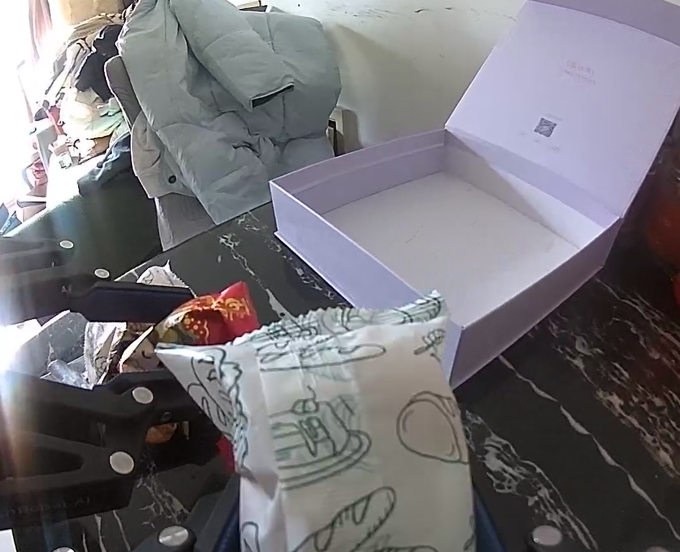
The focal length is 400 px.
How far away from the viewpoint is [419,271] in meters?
0.323

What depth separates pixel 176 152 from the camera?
720 millimetres

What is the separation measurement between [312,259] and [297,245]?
0.025 meters

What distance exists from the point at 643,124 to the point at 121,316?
42.8 cm

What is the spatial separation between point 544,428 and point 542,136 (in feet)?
0.935

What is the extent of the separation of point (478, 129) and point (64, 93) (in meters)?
2.314

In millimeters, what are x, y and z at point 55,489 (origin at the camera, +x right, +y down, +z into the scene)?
(-71, 47, 69)

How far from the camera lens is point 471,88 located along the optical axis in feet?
1.361

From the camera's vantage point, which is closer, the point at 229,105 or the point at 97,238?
the point at 229,105

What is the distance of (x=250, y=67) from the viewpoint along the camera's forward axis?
0.744m

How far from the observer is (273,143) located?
0.896 m

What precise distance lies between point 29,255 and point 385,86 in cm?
82.5

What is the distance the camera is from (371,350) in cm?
9.3

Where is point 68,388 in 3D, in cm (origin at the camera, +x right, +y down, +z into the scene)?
(-8.1, 2.9, 9.5)

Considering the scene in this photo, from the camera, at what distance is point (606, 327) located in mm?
272

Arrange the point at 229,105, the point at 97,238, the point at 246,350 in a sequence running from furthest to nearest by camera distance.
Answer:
the point at 97,238
the point at 229,105
the point at 246,350

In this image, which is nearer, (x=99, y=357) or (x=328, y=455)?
(x=328, y=455)

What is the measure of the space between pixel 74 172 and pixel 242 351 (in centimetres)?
214.0

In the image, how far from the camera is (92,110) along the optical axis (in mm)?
1669

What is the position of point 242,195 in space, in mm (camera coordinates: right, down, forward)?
(-201, -172, 806)

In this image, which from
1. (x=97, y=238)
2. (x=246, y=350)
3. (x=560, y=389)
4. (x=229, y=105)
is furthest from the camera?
(x=97, y=238)

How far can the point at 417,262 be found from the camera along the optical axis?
332 millimetres

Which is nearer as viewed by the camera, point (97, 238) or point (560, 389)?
point (560, 389)
